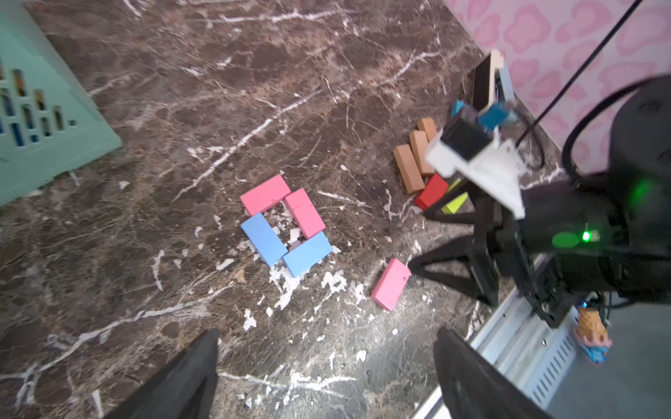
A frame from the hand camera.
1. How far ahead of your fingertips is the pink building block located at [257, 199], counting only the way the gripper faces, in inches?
Approximately 8.3 inches
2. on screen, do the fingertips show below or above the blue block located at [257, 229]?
Below
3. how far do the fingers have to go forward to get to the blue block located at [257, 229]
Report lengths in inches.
Approximately 7.3 inches
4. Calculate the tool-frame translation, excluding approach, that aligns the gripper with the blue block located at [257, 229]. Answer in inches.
Left by 3.4 inches; down by 2.5 inches
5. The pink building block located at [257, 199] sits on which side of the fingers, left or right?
Left
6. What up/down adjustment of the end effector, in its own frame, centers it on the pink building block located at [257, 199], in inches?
Down by 1.5 inches
